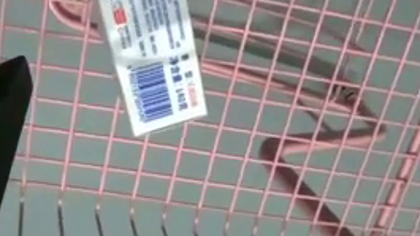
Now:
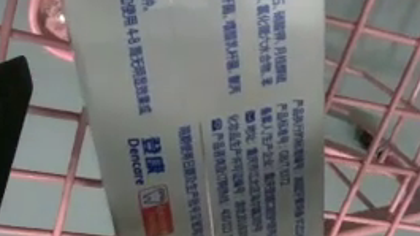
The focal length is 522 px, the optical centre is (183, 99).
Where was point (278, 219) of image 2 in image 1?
[170, 19]
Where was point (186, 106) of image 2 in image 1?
out of view
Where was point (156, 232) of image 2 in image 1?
[119, 21]
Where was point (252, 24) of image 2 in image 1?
out of view
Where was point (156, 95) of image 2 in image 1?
out of view
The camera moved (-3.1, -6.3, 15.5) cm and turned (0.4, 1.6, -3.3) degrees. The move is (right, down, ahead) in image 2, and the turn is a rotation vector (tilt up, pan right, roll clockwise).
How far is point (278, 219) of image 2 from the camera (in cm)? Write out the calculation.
In image 1: (170, 19)
Lens distortion: small
With the camera's turn undone = (170, 19) rotated by (-0.4, -1.6, 3.3) degrees = (160, 22)
Parallax in y = 22 − 219 = -197 px
Pixels from centre = 22 − 99 = -77 px
Depth = (focal length × move down − pixels from centre × move ahead) ÷ parallax = (522 × (-6.3) − (-77) × 15.5) ÷ (-197) = (-3288.6 − (-1193.5)) ÷ (-197) = -2095.1 ÷ (-197) = 10.6 cm
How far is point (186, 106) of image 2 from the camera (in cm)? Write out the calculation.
In image 1: out of view, so can't triangulate
Estimated depth ≈ 8.8 cm
